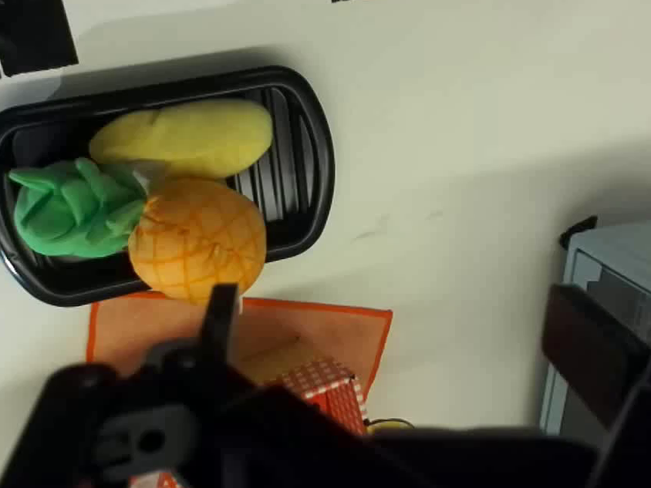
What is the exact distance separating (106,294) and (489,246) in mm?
361

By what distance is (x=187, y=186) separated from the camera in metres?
0.368

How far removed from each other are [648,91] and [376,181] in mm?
277

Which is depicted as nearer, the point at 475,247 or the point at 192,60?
the point at 192,60

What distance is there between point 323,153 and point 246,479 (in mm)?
355

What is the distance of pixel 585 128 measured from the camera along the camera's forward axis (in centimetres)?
55.0

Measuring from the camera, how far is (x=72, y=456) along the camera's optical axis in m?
0.086

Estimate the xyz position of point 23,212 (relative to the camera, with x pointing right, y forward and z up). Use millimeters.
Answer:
(-187, 337, 20)

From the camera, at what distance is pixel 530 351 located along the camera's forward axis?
65.3 centimetres

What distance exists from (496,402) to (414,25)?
1.429 ft

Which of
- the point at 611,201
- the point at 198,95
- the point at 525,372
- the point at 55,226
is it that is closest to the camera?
the point at 55,226

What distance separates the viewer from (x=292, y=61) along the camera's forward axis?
0.432 meters

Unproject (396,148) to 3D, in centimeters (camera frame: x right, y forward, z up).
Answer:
(6.1, 49.3, 8.3)

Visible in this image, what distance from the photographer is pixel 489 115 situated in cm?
50.9

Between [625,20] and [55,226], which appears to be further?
[625,20]

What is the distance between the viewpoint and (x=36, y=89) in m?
0.380

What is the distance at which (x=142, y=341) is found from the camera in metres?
0.487

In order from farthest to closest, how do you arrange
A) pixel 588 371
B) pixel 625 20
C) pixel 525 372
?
pixel 525 372, pixel 625 20, pixel 588 371

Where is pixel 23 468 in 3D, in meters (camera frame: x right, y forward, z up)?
(-0.046, 0.084, -0.034)

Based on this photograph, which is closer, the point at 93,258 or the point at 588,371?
the point at 588,371

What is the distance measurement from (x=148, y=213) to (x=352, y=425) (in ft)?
0.833

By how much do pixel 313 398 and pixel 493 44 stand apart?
13.00 inches

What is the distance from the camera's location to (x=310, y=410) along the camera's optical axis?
9.3 centimetres
